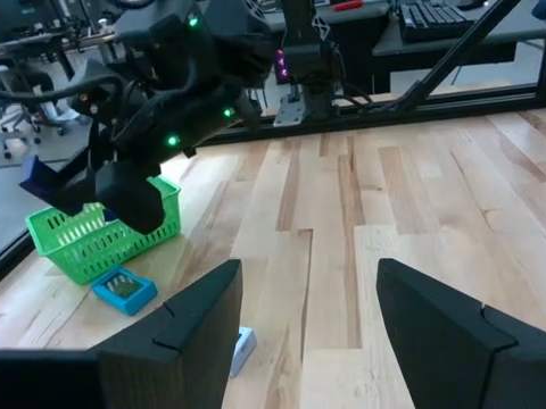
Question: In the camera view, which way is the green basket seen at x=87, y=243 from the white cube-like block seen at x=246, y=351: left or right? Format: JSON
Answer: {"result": "left"}

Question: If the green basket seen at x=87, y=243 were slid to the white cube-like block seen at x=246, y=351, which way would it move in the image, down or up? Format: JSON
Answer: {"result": "down"}

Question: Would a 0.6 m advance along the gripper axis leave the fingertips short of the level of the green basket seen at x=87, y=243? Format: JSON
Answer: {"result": false}

